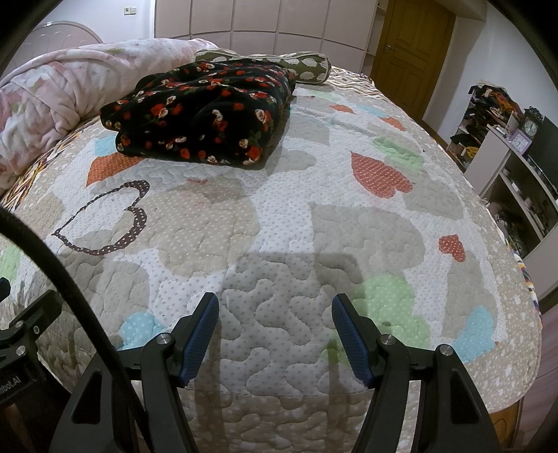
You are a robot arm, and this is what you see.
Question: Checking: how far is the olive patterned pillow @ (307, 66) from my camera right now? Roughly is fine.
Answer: about 0.47 m

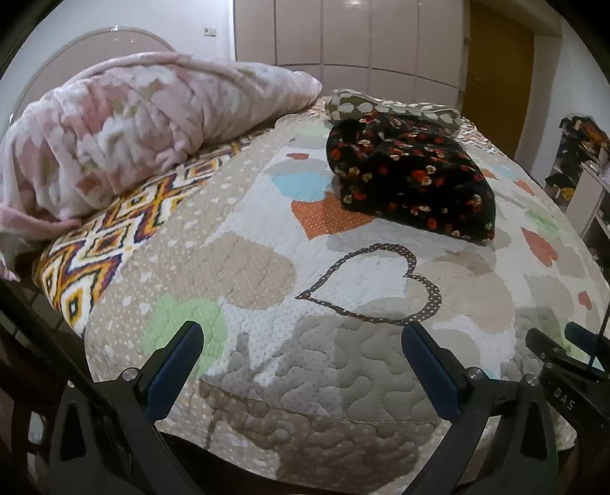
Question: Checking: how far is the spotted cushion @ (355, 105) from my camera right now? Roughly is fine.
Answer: about 0.53 m

